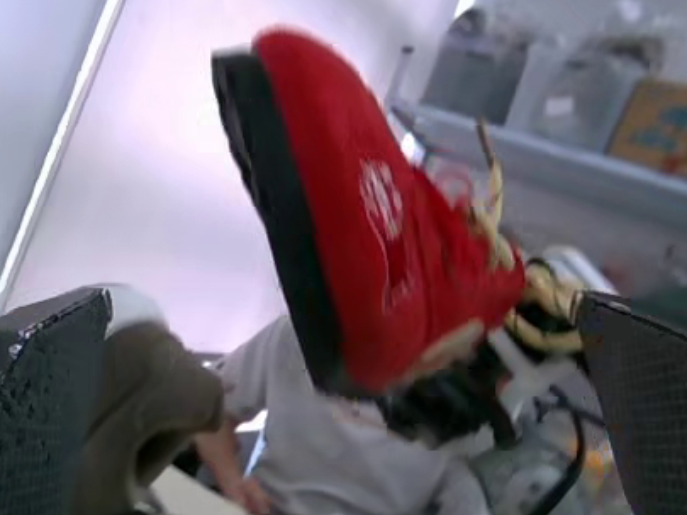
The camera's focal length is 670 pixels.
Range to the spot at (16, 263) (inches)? 41.9 inches
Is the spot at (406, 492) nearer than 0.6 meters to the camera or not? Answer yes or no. no
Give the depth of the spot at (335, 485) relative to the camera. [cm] 113.5 centimeters
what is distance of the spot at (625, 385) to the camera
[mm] 95 millimeters
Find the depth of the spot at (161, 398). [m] 0.327 meters
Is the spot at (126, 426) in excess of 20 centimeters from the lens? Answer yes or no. yes
